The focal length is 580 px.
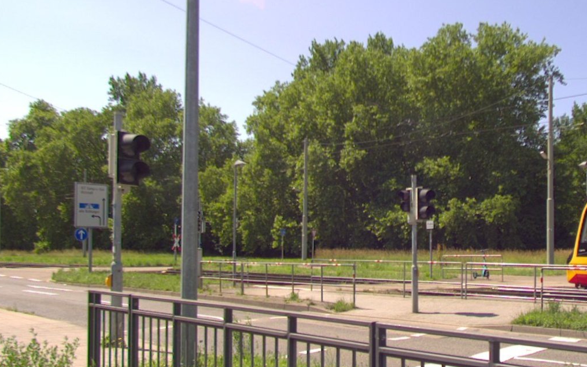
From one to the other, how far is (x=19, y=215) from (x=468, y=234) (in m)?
63.8

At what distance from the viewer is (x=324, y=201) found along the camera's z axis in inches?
2183

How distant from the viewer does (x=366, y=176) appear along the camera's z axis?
56.0m

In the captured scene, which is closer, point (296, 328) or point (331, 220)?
point (296, 328)

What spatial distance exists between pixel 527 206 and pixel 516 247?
4551mm

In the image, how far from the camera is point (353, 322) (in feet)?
41.6

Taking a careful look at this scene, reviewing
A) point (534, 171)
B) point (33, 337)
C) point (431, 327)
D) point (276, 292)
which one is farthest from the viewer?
point (534, 171)

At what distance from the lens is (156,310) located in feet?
50.8

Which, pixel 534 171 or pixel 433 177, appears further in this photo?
pixel 433 177

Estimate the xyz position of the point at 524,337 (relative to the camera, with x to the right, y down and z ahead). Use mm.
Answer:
(4178, 2696, 9821)

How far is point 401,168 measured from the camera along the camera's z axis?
2262 inches

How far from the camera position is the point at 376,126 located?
5625cm

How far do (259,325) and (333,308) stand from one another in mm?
3310

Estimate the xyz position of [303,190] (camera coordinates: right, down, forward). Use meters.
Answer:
(1.12, 0.68, 57.63)

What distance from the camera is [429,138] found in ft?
190

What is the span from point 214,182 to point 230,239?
323 inches

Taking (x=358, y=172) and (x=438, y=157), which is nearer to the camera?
(x=358, y=172)

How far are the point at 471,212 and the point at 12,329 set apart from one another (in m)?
42.9

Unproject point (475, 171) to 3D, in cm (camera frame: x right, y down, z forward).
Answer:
(1735, -123, 5350)

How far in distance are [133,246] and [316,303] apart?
70080 mm

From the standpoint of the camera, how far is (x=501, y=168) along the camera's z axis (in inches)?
2015

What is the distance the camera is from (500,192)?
4932cm

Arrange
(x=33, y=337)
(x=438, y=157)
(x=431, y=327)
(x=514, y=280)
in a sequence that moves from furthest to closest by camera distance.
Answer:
(x=438, y=157), (x=514, y=280), (x=431, y=327), (x=33, y=337)
